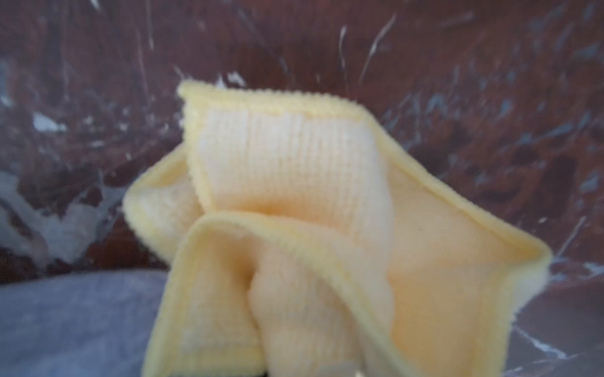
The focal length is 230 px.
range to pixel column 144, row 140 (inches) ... 3
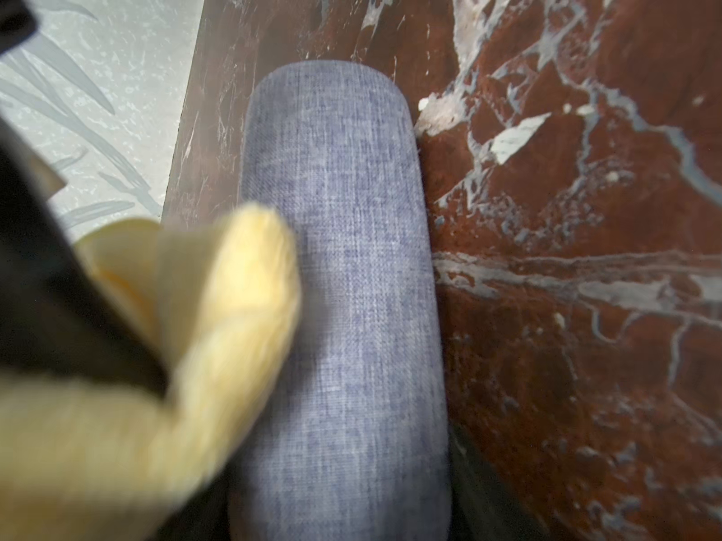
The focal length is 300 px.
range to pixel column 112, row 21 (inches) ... 17
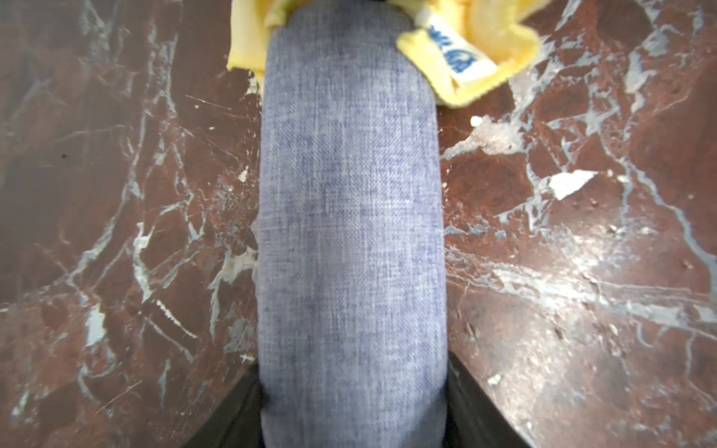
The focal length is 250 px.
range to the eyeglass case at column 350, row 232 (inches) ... 3
